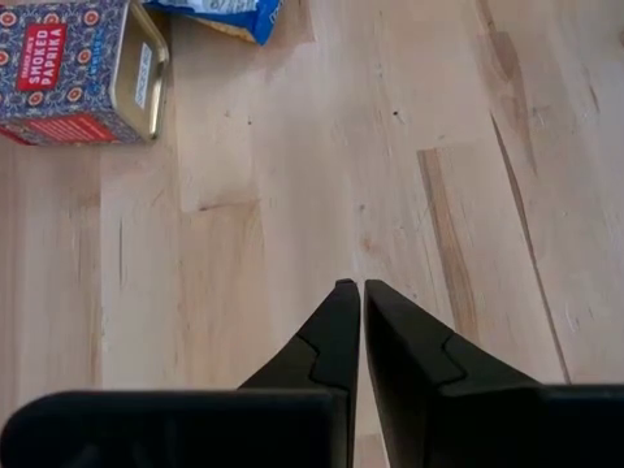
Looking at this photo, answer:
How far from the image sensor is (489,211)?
212 millimetres

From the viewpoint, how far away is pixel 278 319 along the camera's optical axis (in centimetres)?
21.2

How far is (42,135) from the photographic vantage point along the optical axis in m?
0.232

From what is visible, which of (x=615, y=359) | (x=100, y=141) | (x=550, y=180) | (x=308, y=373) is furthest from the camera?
(x=100, y=141)

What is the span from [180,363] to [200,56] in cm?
17.7

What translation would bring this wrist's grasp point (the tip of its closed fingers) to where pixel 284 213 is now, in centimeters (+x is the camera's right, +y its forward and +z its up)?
(-2.9, 11.7, 2.8)

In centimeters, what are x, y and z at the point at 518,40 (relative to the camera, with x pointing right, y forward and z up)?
(11.7, 23.4, 11.0)

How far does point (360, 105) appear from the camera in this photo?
23.6 centimetres

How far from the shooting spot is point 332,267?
0.707ft

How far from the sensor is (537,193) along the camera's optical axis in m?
0.212

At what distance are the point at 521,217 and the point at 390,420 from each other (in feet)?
0.516

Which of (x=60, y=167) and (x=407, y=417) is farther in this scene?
(x=60, y=167)

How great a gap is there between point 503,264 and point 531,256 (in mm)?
14

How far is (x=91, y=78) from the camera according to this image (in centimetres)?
20.8

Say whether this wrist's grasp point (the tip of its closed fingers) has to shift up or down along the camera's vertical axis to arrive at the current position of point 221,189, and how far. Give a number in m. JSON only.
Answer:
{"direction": "up", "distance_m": 0.042}

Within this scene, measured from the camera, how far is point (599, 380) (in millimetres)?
187

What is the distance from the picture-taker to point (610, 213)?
0.205 m

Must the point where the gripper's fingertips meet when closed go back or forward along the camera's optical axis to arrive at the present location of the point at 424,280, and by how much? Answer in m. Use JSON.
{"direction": "forward", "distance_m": 0.099}

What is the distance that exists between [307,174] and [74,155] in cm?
13.8

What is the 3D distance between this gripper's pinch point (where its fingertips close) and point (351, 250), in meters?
0.108

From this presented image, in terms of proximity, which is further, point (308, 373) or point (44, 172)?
point (44, 172)

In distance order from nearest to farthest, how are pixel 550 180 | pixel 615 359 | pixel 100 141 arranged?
pixel 615 359 → pixel 550 180 → pixel 100 141

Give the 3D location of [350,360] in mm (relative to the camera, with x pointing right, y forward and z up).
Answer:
(6, 68, -20)

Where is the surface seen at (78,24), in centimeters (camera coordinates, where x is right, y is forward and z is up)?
(-11.9, 21.8, 10.7)

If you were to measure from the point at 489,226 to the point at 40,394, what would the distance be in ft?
0.794

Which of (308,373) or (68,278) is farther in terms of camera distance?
(68,278)

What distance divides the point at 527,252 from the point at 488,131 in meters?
0.068
